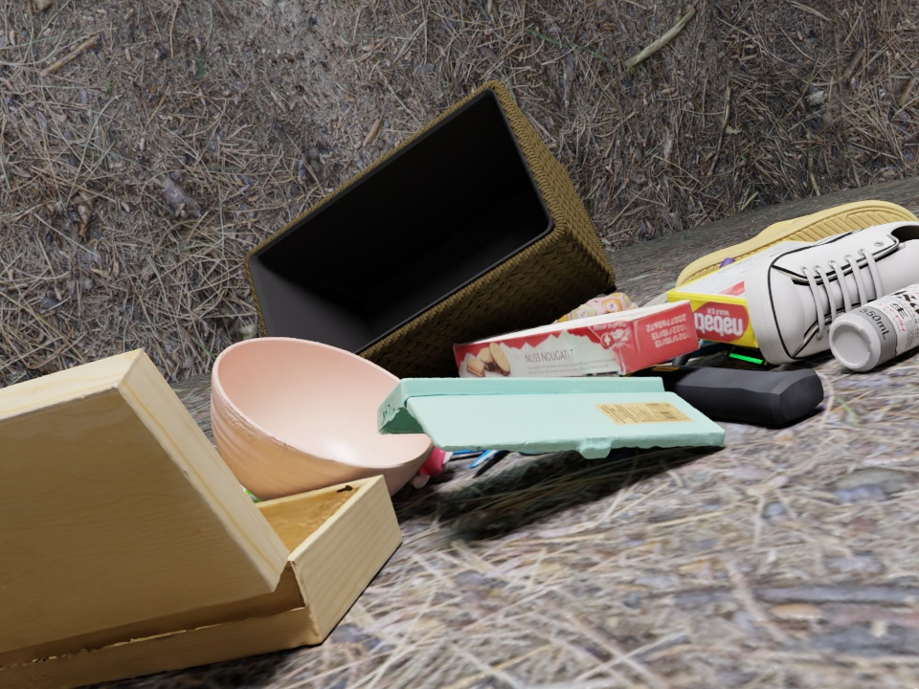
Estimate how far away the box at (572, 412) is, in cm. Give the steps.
Endpoints: (377, 425), (722, 427)
Physical size ≈ 21.5 cm
Size in pixels = sqrt((722 - 377)^2 + (427 - 425)^2) = 345 px
Focal length ≈ 880 px
Distance = focal length * physical size / size in pixels = 880 * 21.5 / 345 = 54.8 cm
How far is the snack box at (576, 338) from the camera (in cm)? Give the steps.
Endpoints: (458, 372), (695, 330)
Physical size ≈ 19.9 cm
Size in pixels = sqrt((695 - 458)^2 + (372 - 330)^2) = 241 px
Distance = focal length * physical size / size in pixels = 880 * 19.9 / 241 = 72.7 cm
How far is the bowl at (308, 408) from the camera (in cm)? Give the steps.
Endpoints: (213, 438), (430, 438)
Physical size ≈ 14.7 cm
Size in pixels = 430 - 213 = 217 px
Distance = focal length * physical size / size in pixels = 880 * 14.7 / 217 = 59.6 cm
